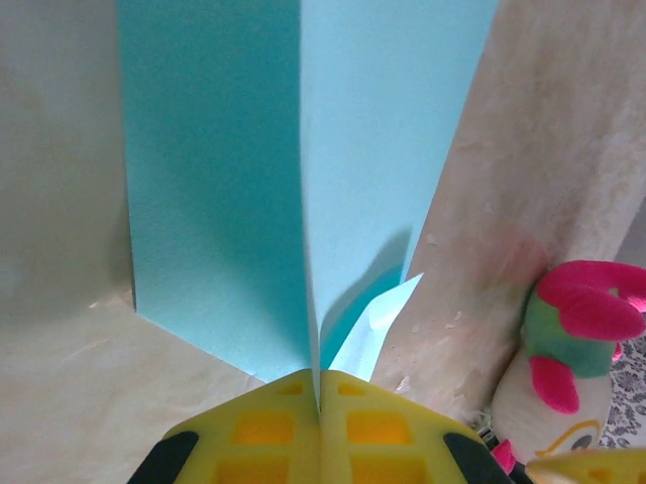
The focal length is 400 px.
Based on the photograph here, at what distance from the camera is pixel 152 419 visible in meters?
0.124

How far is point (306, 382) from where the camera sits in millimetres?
84

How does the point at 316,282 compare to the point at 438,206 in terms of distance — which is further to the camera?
the point at 438,206

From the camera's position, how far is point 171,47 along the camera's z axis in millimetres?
86

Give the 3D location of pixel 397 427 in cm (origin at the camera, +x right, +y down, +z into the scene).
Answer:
(1.4, 3.2, 7.1)

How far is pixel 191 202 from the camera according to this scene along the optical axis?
99 mm

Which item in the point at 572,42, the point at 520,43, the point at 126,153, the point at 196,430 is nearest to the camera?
the point at 196,430

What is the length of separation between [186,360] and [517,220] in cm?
22.2

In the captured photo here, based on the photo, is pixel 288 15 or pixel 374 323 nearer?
pixel 288 15

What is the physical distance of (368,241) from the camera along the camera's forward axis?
0.443ft

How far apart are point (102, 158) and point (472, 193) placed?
0.173m

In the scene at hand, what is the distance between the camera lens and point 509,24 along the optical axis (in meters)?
0.169

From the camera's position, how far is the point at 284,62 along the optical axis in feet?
0.307

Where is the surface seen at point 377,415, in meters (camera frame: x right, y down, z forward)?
(0.011, 0.031, 0.072)

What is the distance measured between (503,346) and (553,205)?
128 millimetres

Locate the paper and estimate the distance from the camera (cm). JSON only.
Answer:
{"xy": [217, 171], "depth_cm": 9.8}

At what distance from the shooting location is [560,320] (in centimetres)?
29.5

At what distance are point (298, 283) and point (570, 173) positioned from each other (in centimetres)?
26.7
